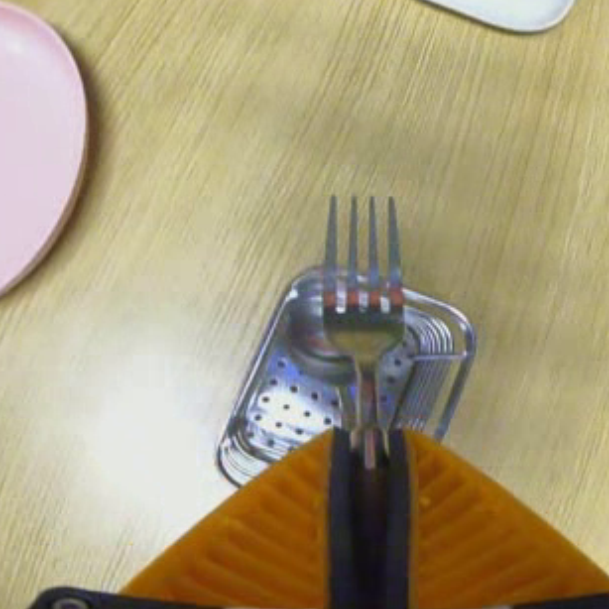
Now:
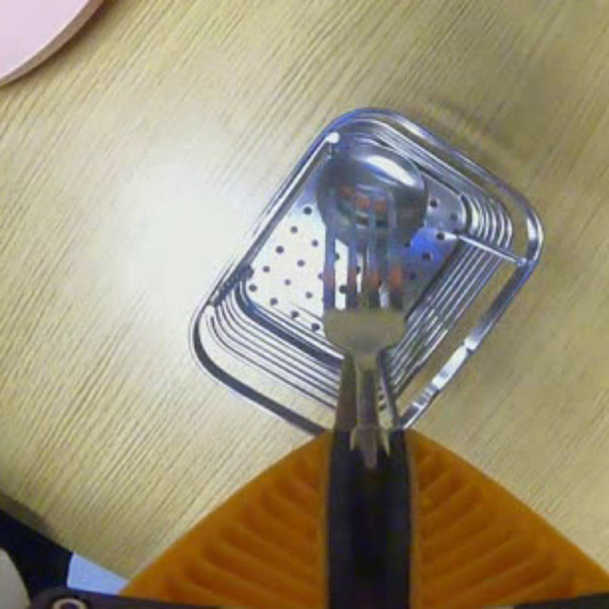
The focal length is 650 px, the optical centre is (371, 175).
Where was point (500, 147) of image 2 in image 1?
[430, 279]
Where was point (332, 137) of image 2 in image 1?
[291, 296]
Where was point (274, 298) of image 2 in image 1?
[270, 439]
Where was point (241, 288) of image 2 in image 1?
[240, 436]
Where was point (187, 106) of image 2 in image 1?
[161, 293]
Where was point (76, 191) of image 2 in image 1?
[82, 380]
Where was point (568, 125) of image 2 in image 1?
[483, 248]
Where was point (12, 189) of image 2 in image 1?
[23, 385]
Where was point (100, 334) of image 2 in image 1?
[132, 500]
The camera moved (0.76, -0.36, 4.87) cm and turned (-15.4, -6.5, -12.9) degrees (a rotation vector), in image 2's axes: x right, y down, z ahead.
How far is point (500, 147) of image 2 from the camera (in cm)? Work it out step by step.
Match in image 1: (430, 279)
Lens distortion: too large to triangulate
Depth ≈ 26.8 cm
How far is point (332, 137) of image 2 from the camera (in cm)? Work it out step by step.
Match in image 1: (291, 296)
Lens distortion: too large to triangulate
Depth ≈ 26.2 cm
